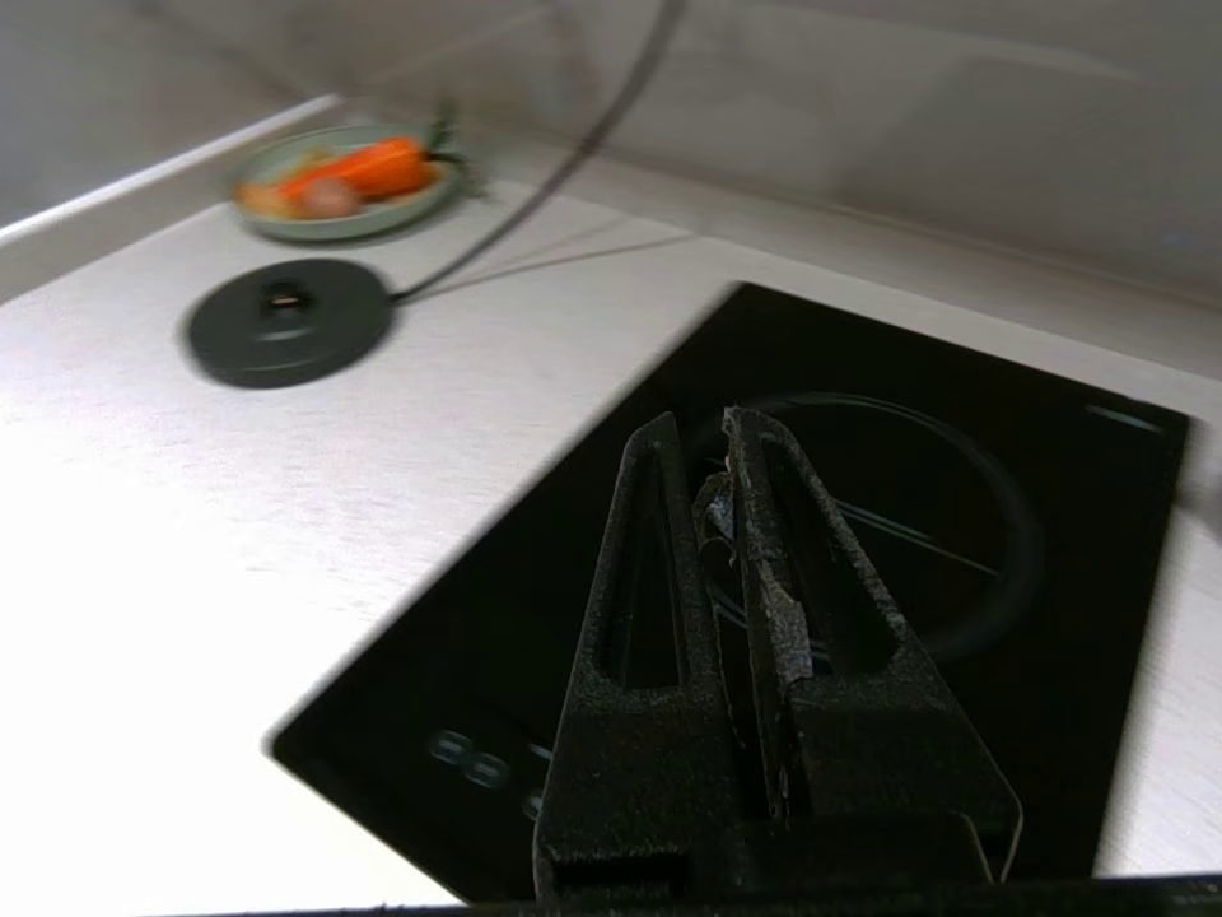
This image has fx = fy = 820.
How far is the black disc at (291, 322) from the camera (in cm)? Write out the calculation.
Real span ≈ 13.2 cm
Endpoints: (192, 352), (389, 293)
Apparent span = √((389 − 192)² + (352 − 293)²) = 206 px
Depth = focal length × real span / apparent span = 820 × 13.2 / 206 = 52.5 cm
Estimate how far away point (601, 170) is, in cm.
70.2
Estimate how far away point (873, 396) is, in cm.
50.5
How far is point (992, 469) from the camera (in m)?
0.458
